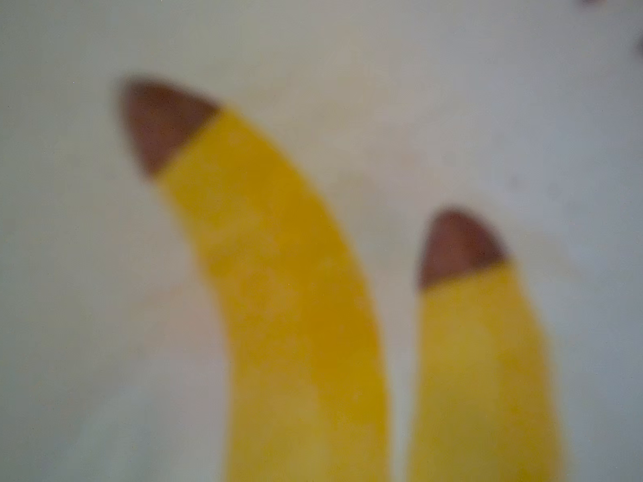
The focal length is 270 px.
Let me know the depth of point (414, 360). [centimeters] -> 11.3 centimeters
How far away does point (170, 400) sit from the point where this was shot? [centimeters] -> 8.7 centimeters
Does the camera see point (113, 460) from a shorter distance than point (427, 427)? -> Yes
